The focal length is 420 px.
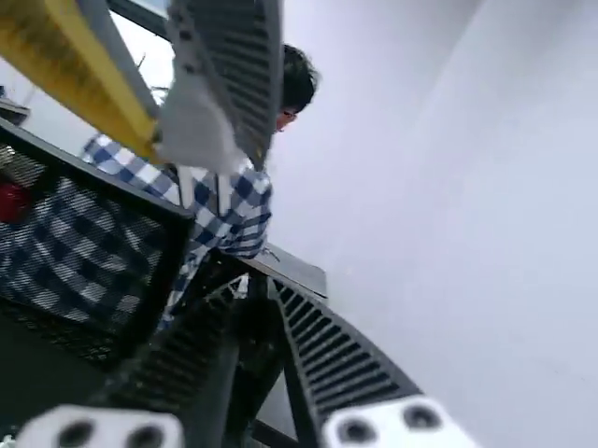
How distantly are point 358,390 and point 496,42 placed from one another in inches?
77.41

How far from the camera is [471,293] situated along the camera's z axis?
1087 mm

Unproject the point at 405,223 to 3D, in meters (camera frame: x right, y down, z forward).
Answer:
(0.415, 0.020, 1.586)

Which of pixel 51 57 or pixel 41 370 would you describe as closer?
pixel 51 57

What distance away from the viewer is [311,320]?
104 mm

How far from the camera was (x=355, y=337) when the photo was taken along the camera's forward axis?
99 millimetres

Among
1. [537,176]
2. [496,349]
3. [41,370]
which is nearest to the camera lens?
[41,370]

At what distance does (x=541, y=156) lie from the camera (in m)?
1.126

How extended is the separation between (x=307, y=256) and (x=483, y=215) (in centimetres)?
97.7

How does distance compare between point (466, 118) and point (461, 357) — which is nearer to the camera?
point (461, 357)

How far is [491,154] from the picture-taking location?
1337 millimetres

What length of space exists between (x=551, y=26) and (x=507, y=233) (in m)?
0.834

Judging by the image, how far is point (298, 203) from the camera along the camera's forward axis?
2028mm

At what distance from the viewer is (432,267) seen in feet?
4.235

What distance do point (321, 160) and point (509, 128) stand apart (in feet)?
2.891

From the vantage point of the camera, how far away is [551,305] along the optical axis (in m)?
0.861

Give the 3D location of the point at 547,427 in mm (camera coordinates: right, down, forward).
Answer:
(444, 366, 743)

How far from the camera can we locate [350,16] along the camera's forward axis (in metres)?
1.969

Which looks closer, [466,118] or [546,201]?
[546,201]

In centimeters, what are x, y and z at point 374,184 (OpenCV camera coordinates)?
(38.7, -16.4, 204.5)

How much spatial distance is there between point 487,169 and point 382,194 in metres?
0.635

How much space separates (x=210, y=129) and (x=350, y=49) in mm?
2042

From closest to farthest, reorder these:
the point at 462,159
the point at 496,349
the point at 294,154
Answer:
the point at 496,349
the point at 462,159
the point at 294,154
